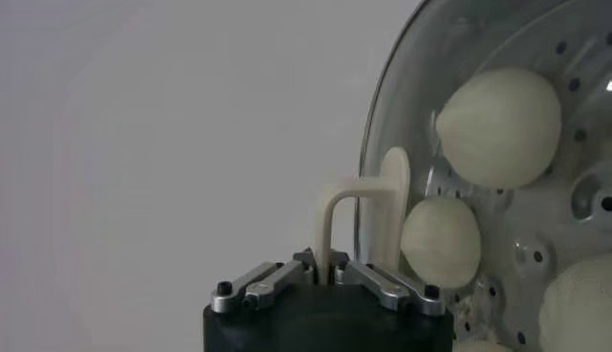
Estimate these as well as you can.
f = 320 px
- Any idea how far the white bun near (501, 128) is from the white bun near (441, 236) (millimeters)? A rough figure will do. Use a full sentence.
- The white bun near (501, 128) and the white bun near (441, 236) are 91 mm apart.
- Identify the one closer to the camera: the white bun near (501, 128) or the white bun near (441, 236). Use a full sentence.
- Looking at the white bun near (501, 128) and the white bun near (441, 236), what sits nearer the lens is the white bun near (501, 128).
